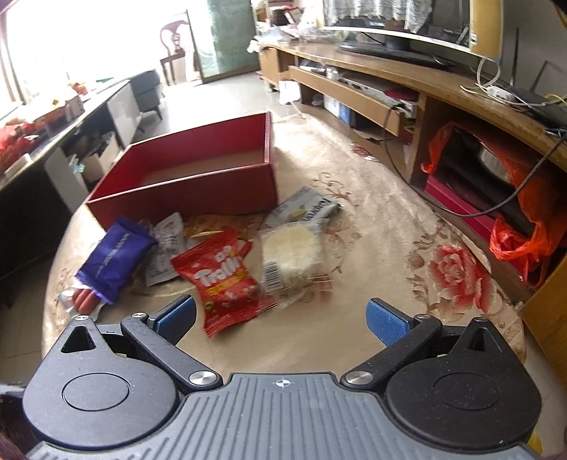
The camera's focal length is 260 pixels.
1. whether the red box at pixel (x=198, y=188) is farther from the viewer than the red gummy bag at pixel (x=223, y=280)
yes
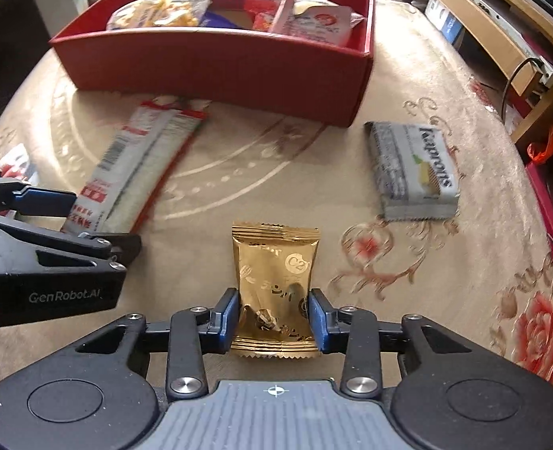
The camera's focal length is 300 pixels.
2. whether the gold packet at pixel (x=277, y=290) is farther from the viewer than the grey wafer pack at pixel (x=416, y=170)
no
